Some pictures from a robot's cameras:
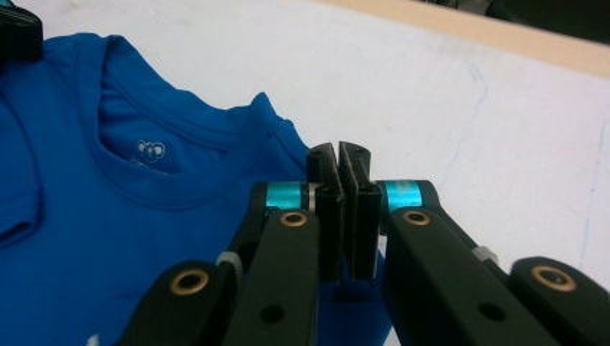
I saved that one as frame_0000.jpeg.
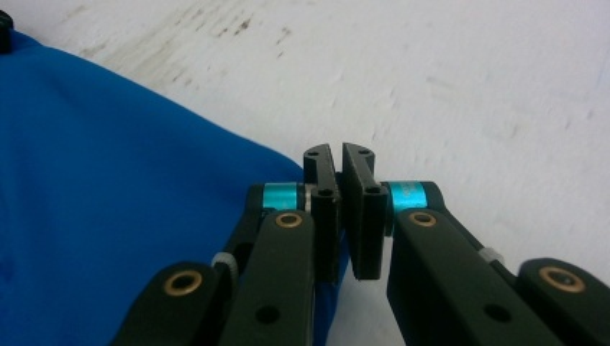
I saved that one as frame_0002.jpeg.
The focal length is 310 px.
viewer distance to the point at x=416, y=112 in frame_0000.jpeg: 216 mm
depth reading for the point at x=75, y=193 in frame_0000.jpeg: 178 mm
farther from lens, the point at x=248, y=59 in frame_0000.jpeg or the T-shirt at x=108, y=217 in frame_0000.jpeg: the point at x=248, y=59 in frame_0000.jpeg
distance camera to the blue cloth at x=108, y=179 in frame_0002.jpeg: 148 mm
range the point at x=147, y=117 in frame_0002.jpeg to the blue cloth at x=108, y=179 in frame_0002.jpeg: 39 mm
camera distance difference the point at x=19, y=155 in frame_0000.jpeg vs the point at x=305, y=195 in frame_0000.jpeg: 103 mm
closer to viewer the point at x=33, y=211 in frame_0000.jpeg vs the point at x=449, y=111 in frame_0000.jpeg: the point at x=33, y=211 in frame_0000.jpeg
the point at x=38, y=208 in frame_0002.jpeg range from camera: 143 mm
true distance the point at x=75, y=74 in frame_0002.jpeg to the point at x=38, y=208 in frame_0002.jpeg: 107 mm
